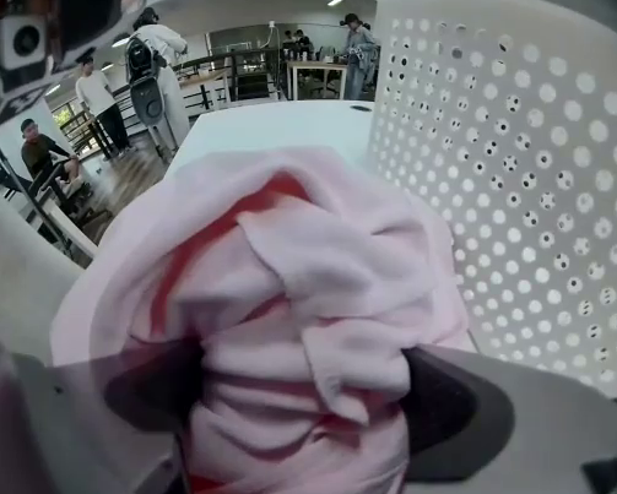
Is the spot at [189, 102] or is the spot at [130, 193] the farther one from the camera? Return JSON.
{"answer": "spot at [189, 102]"}
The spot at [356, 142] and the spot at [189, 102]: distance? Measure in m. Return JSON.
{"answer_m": 4.12}
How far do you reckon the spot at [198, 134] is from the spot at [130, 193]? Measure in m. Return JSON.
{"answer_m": 2.02}
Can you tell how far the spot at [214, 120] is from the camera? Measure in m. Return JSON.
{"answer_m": 0.46}
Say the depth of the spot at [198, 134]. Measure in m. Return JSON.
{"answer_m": 0.41}
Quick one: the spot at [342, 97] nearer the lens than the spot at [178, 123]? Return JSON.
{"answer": false}
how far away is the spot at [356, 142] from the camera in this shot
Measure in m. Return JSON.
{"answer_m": 0.39}
